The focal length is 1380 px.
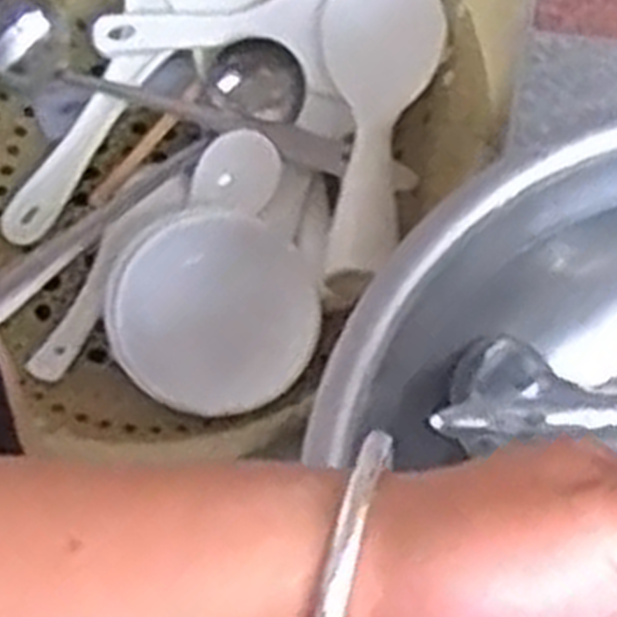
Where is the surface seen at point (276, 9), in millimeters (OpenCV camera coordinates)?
(-18, -165, 749)

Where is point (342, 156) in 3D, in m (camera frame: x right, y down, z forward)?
(0.018, -0.080, 0.718)

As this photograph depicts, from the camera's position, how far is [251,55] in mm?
727

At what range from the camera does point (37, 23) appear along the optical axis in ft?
2.42

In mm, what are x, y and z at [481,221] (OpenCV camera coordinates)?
(71, -36, 561)

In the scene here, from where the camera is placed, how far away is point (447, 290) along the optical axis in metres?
0.59

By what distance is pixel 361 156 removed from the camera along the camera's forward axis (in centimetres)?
70.0

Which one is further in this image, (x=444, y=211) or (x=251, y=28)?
(x=251, y=28)

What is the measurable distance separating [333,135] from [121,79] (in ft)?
0.40

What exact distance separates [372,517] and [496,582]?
0.104 ft

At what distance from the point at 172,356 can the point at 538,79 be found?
424 millimetres

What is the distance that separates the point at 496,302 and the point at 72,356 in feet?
0.73

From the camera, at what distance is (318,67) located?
2.413 ft

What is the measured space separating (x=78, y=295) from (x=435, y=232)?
0.23 meters

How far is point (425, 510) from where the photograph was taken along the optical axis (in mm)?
321

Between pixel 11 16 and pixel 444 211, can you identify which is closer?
pixel 444 211

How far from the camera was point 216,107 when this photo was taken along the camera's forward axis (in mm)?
732

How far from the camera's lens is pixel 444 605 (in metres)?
0.31

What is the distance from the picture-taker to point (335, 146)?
28.32 inches

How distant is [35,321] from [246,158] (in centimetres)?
13.4
